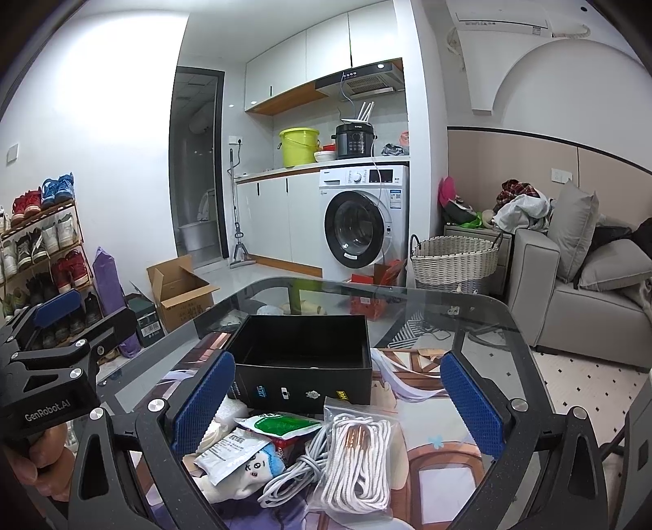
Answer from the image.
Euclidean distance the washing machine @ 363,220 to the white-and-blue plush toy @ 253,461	1.47 m
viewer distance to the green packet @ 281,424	0.21 m
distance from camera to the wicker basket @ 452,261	1.04 m
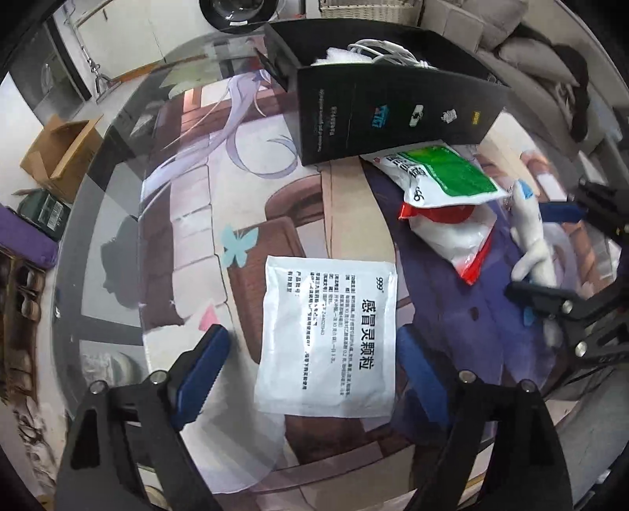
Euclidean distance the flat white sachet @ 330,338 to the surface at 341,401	0.03 m
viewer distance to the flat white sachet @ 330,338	0.11 m
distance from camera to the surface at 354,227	0.14 m
